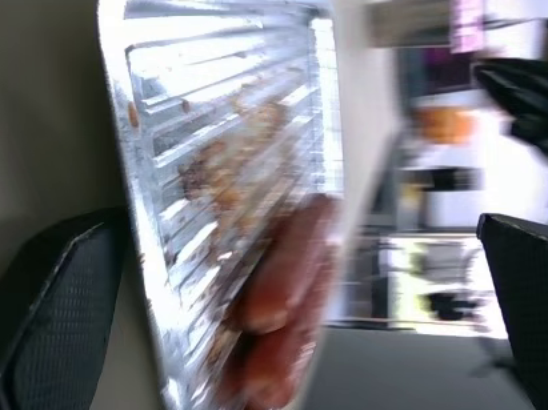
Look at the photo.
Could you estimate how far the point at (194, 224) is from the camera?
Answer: Approximately 128 mm.
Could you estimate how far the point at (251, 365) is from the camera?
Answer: Approximately 148 mm.
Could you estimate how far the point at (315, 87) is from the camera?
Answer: Approximately 252 mm.
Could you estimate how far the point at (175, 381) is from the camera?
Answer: Approximately 94 mm.
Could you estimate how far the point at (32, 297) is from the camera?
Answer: Approximately 62 mm.
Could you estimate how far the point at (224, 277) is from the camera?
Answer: Approximately 146 mm.
